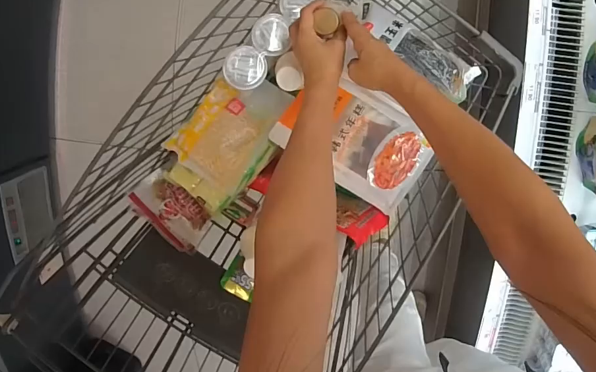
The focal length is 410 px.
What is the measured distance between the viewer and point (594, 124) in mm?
654

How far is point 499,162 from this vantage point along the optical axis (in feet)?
1.020

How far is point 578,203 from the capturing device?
29.13 inches

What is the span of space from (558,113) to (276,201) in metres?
0.656

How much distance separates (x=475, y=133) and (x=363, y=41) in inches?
8.59

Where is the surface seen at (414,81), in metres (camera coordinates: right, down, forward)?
(0.125, -0.113, 0.417)

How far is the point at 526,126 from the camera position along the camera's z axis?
71.7 cm

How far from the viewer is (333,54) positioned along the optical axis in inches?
20.04

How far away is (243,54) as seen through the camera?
611mm

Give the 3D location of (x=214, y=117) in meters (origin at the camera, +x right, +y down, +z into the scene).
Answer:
(-0.142, -0.109, 0.665)

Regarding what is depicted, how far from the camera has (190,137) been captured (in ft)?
2.168

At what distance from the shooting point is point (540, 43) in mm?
665

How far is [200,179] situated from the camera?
0.668 meters

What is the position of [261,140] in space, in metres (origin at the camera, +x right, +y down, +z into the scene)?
(-0.062, -0.075, 0.686)
